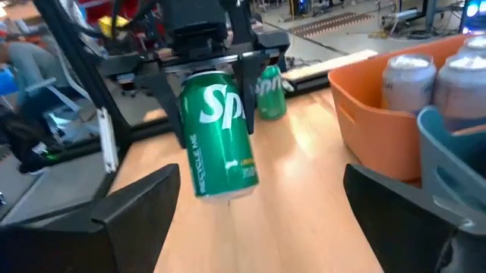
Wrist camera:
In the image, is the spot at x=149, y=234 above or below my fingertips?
below

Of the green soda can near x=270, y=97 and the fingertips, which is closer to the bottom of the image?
the fingertips

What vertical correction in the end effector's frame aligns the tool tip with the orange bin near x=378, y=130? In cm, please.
4.0 centimetres down

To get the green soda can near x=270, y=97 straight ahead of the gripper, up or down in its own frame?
down

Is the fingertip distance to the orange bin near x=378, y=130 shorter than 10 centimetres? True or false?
false

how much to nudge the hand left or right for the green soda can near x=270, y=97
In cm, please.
4.8 centimetres to the right

